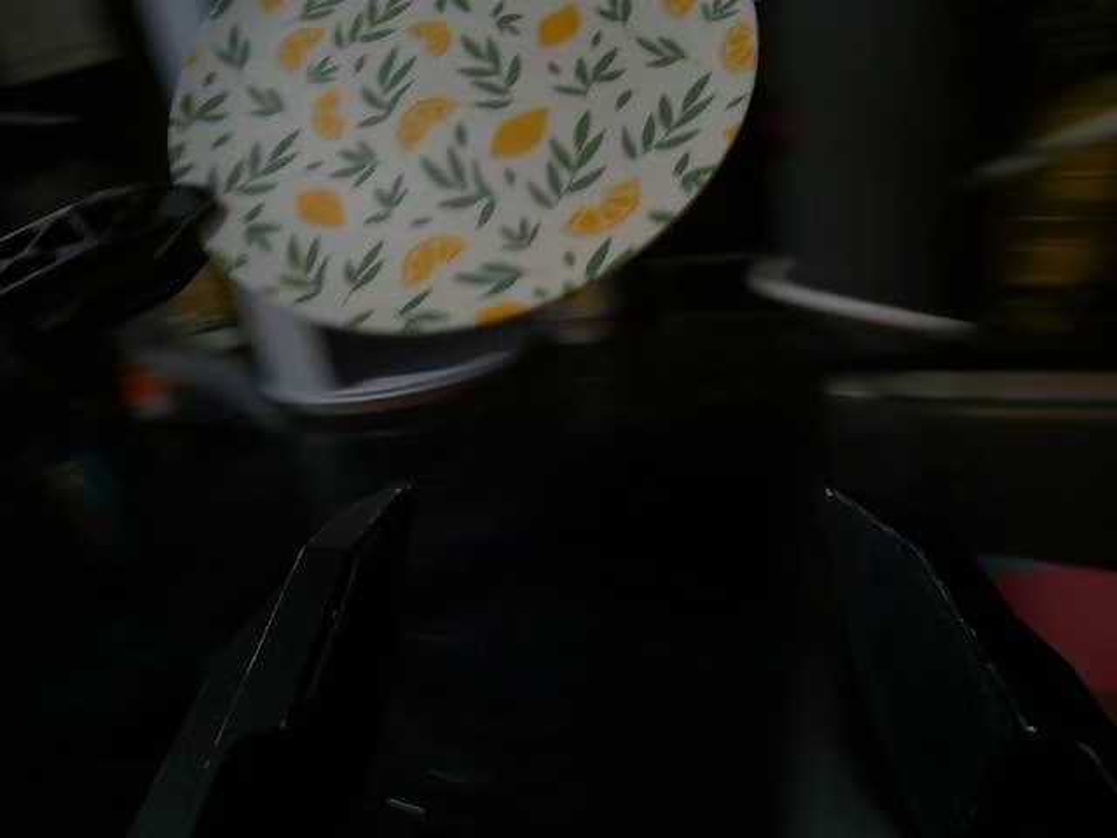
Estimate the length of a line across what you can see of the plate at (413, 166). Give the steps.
Real size ≈ 21.2 cm
Edge pixels: (171, 166), (716, 166)
Size in pixels = 716 - 171 = 545 px
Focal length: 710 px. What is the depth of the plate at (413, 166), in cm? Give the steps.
Depth = focal length × real size / size in pixels = 710 × 21.2 / 545 = 27.6 cm
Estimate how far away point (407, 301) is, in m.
0.250
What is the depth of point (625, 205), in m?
0.237
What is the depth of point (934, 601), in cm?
7.9
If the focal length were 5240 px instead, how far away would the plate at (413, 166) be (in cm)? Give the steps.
Depth = focal length × real size / size in pixels = 5240 × 21.2 / 545 = 203.8 cm
